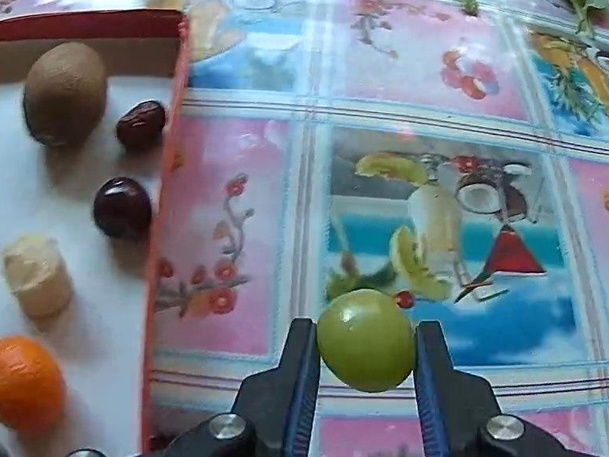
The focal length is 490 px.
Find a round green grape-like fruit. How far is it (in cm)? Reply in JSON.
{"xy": [364, 332], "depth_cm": 11.3}
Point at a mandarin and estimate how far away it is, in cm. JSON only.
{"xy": [21, 385], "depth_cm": 12.7}
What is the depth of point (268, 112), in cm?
25.8
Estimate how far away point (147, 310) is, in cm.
15.7
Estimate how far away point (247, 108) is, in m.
0.257
